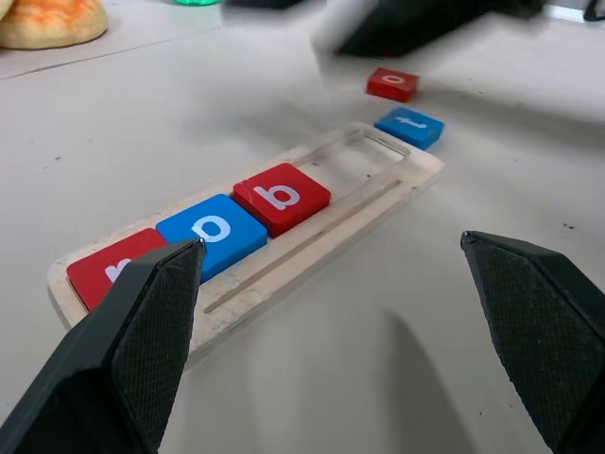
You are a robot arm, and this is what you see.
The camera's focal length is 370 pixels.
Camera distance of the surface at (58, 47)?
About 30.9 centimeters.
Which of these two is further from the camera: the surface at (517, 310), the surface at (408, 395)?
That's the surface at (408, 395).
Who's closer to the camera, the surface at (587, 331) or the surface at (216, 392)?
Looks like the surface at (587, 331).
